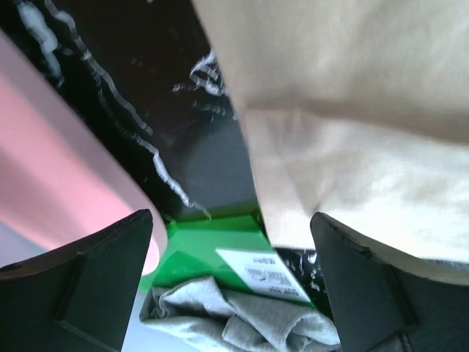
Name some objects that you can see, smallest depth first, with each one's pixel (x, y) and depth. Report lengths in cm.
beige cloth: [355, 112], 11.3 cm
green box: [190, 253], 24.6 cm
gray cloth: [208, 317], 31.7 cm

